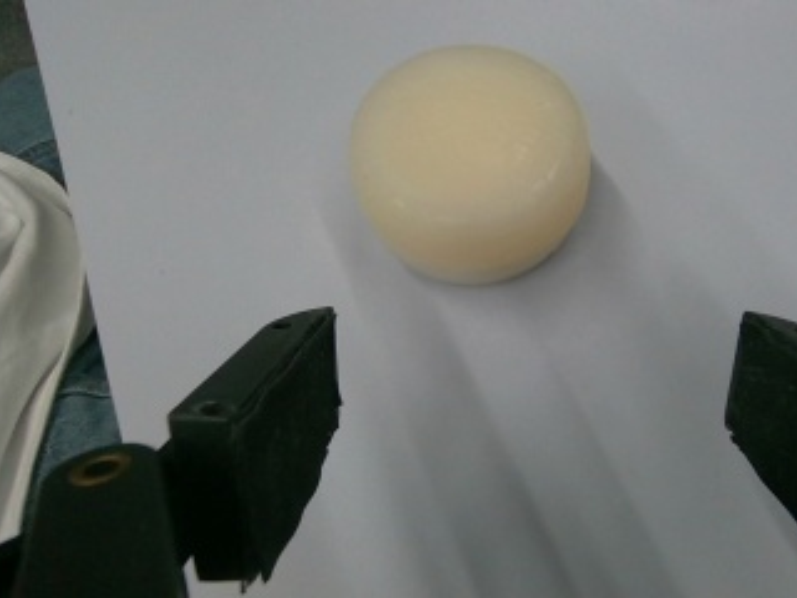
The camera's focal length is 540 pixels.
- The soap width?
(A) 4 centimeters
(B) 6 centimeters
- B
